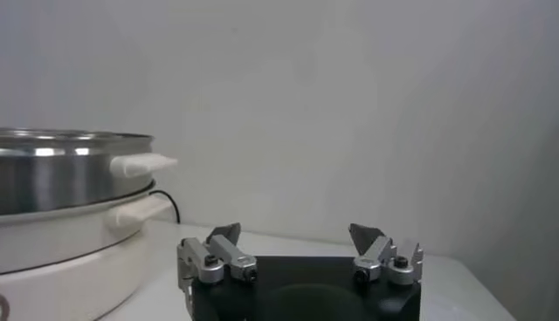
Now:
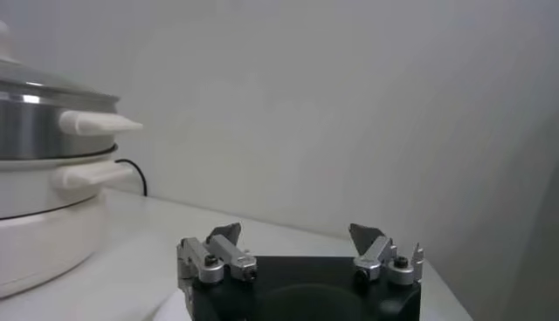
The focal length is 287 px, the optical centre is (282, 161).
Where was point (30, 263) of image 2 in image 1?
[92, 299]
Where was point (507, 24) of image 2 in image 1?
[517, 22]
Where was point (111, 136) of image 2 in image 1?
[150, 173]
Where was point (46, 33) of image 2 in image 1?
[78, 80]
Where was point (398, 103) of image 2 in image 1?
[415, 110]
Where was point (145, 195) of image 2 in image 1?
[178, 222]
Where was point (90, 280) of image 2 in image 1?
[142, 310]
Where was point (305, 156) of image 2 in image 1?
[328, 171]
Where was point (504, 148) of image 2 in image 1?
[530, 145]
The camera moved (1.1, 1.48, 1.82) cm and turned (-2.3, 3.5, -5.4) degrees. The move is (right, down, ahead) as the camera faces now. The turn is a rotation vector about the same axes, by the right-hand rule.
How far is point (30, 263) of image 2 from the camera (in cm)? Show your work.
Match in image 1: (92, 299)
Lens distortion: small
Corrected for the turn = (92, 299) rotated by (2.3, -3.5, 5.4) degrees = (57, 271)
Disparity in x = 57 − 30 = 27 px
Pixels from centre = 57 − 282 = -225 px
Depth = (focal length × move right − pixels from centre × move ahead) ÷ disparity = (287 × 1.1 − (-225) × 1.82) ÷ 27 = (315.7 − (-409.5)) ÷ 27 = 725.2 ÷ 27 = 26.9 cm
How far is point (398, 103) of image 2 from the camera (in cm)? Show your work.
Match in image 1: (415, 110)
Lens distortion: small
Corrected for the turn = (415, 110) rotated by (2.3, -3.5, 5.4) degrees = (400, 111)
Disparity in y = 111 − 103 = 8 px, too small to triangulate
Depth by eye ≈ 55.0 cm
